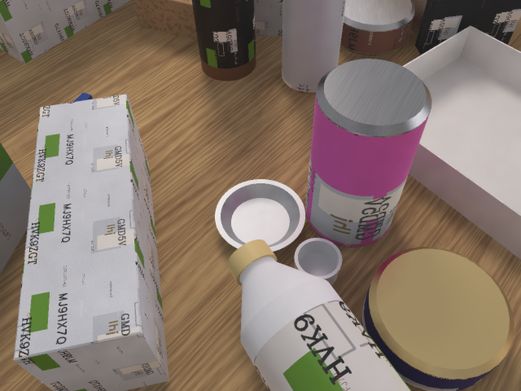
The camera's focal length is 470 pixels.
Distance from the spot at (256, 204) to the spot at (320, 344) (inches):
6.0
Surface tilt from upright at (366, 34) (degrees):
1
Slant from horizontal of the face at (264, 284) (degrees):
35
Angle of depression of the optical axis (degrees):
52
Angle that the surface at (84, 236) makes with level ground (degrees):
0
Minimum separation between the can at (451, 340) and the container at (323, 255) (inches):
0.9
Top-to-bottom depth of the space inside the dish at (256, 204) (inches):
0.4
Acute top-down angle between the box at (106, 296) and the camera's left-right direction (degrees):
78
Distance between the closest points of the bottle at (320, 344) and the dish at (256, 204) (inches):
0.4
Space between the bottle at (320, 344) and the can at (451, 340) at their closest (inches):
0.3
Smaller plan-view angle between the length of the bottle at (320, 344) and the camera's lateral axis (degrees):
59
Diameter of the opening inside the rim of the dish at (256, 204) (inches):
2.3
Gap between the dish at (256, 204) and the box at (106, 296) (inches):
1.8
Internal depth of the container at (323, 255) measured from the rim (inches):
0.6
